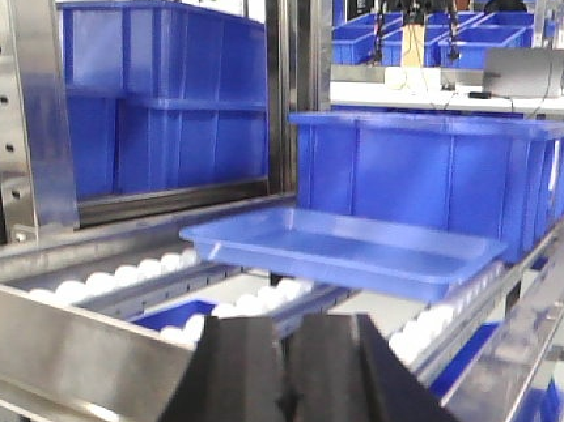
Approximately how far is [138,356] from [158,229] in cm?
37.8

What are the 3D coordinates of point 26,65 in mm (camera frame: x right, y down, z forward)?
(-258, -147, 653)

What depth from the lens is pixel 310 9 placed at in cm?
114.6

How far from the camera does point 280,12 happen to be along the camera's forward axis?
1114mm

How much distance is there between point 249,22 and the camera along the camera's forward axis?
1.174 m

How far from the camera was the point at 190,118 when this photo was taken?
107.3 cm

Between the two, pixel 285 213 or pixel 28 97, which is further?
pixel 285 213

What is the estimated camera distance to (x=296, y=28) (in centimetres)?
115.3

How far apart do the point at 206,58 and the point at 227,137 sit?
15.2 cm

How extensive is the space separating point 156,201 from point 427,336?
57.8 cm

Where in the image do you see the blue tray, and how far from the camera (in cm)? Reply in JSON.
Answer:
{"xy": [348, 246], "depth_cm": 80.9}

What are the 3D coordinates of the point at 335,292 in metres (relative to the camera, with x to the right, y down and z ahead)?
(0.054, 0.082, 0.662)

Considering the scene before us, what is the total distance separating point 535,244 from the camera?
0.869 meters

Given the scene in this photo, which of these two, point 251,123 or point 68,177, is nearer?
point 68,177

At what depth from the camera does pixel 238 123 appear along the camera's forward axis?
1.184 meters

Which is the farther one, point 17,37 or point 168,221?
point 168,221

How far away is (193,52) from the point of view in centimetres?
104.7

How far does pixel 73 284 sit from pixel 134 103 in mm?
456
